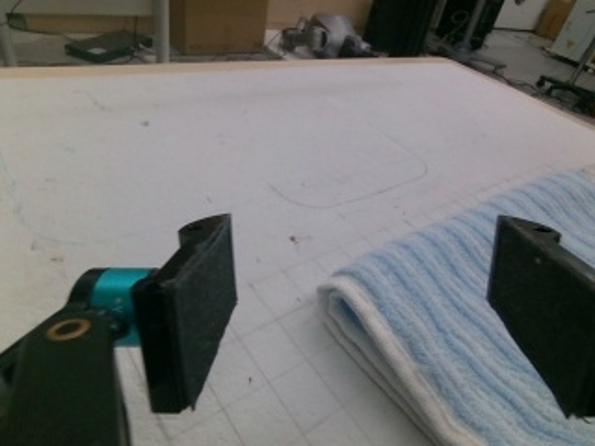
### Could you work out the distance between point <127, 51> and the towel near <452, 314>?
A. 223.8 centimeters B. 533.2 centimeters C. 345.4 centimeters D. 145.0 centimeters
A

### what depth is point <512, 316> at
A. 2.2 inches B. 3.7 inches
B

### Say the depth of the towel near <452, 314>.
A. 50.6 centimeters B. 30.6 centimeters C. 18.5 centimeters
C

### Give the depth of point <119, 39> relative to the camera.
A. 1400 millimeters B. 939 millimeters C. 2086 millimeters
C

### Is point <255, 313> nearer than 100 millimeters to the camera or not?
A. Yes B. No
B

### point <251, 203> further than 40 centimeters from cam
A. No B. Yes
A

